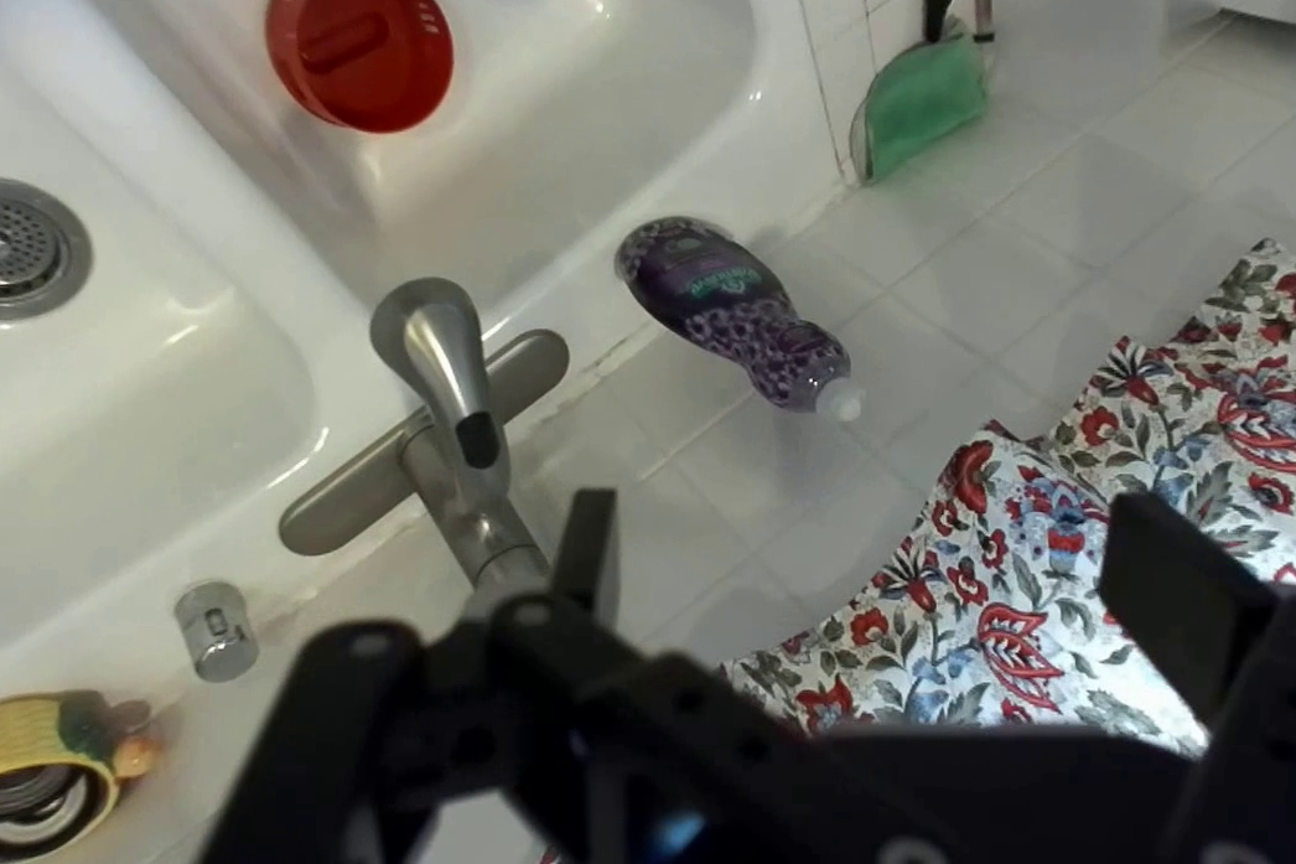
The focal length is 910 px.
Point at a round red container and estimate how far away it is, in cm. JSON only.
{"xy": [364, 97], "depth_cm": 71.3}
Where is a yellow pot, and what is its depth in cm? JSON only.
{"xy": [11, 733], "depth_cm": 61.9}
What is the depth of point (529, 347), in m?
0.721
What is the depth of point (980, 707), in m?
0.506
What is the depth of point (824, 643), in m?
0.518
